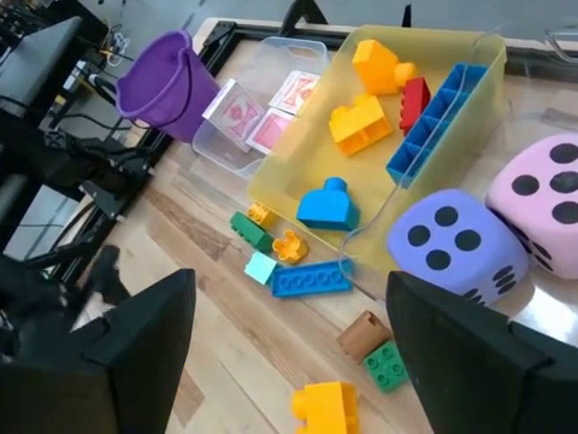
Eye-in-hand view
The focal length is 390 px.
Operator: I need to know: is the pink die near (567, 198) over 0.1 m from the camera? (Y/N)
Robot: Y.
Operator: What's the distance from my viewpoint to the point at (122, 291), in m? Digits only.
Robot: 0.451
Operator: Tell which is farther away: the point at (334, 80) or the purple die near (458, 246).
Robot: point at (334, 80)
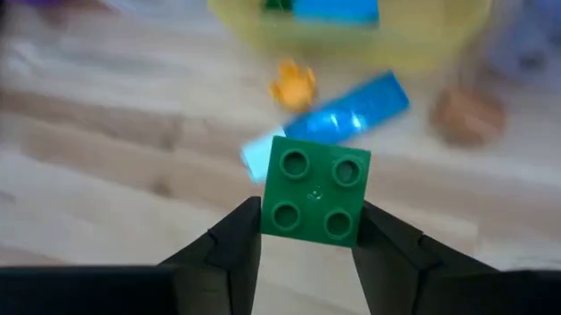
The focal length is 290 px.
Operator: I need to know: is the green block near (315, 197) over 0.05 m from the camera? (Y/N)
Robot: Y.
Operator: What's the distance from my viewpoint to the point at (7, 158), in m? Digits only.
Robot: 0.317
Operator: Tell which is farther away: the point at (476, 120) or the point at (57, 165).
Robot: point at (57, 165)
